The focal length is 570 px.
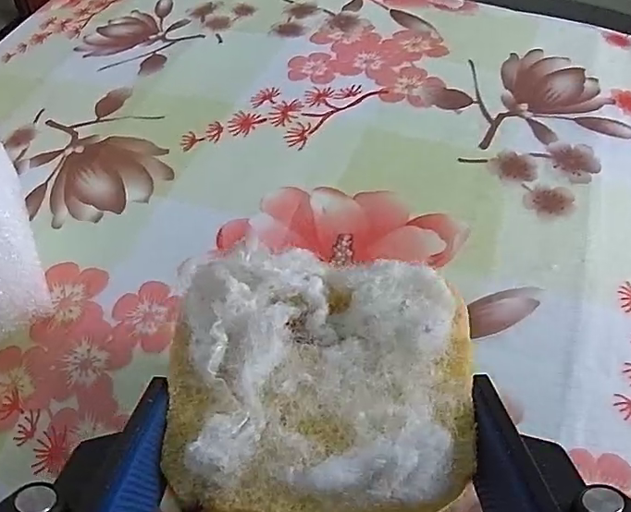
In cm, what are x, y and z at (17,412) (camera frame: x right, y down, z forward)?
(-8.9, 4.7, 15.0)

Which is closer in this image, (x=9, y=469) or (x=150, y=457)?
(x=150, y=457)

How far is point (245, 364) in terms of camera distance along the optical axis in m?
0.098

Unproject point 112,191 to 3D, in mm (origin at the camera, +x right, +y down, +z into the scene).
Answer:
(-76, -24, 204)

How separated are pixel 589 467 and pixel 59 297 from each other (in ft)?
0.549

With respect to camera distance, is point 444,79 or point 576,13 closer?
point 444,79

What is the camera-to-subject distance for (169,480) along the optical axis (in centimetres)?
9.5

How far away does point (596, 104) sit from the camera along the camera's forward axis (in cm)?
21.6

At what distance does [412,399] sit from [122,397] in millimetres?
93

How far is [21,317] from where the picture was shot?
0.164 meters

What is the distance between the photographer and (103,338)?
0.539 feet

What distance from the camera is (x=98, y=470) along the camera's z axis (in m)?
0.080

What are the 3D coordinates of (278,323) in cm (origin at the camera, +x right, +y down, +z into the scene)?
(-0.7, 1.2, 10.3)

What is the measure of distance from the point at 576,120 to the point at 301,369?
17.2 cm

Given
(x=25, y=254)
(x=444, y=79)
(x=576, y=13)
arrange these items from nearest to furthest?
(x=25, y=254)
(x=444, y=79)
(x=576, y=13)

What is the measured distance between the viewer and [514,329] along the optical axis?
15.5 cm

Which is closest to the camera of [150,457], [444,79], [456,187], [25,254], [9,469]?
[150,457]

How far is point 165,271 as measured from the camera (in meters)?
0.179

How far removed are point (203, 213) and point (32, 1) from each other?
6.170 ft

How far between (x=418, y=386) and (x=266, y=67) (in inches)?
7.42

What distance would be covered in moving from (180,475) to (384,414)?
3.7 centimetres

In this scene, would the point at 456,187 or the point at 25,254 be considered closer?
the point at 25,254

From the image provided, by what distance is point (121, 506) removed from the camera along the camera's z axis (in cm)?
7.7
